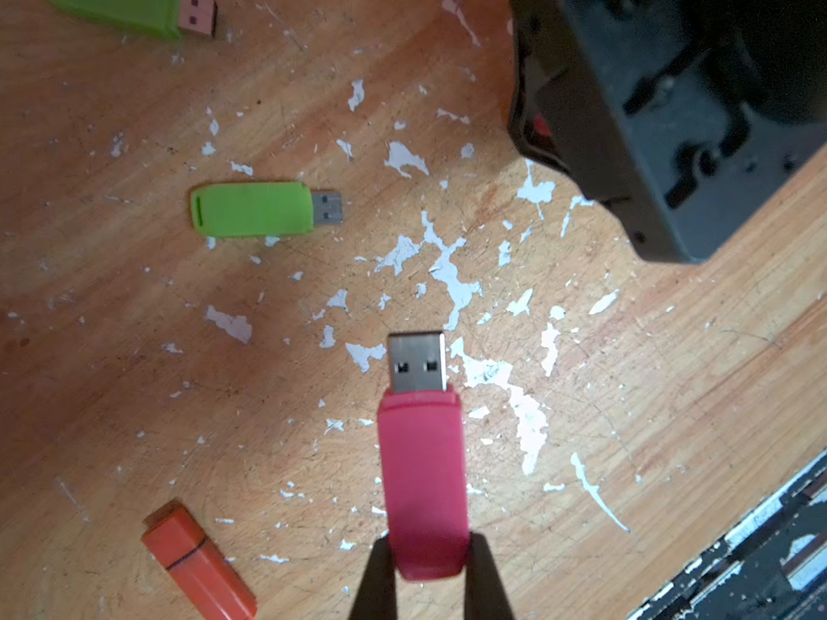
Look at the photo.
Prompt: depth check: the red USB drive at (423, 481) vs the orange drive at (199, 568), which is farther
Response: The orange drive

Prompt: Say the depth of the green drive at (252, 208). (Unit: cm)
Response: 14.8 cm

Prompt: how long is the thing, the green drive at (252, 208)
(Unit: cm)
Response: 5.6 cm

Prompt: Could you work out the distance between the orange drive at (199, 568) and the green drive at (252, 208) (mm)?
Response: 139 mm

